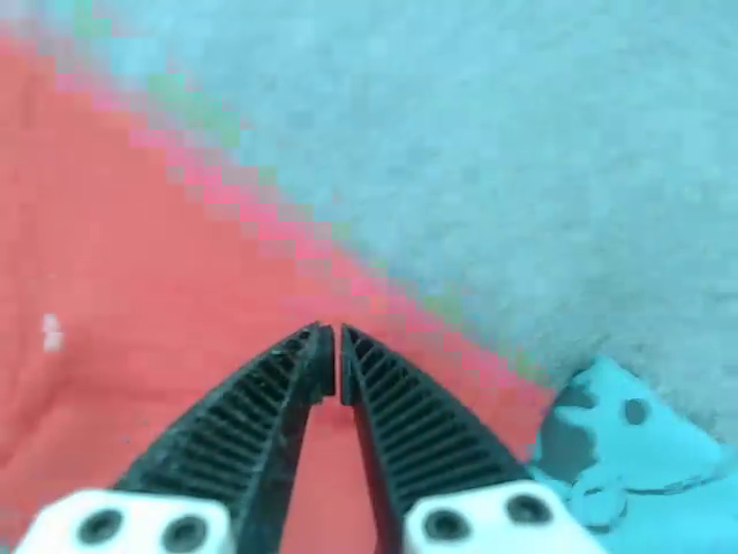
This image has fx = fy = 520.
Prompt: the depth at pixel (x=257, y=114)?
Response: 6.8 inches

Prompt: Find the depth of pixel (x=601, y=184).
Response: 7.9 inches

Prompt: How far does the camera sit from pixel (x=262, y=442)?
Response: 3.7 inches

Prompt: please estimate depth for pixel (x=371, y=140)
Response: 7.1 inches

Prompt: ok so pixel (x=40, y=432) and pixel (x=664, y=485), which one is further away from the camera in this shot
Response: Pixel (x=664, y=485)

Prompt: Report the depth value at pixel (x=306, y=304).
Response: 7.1 inches

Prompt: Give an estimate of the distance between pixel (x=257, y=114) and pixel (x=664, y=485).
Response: 7.8 inches

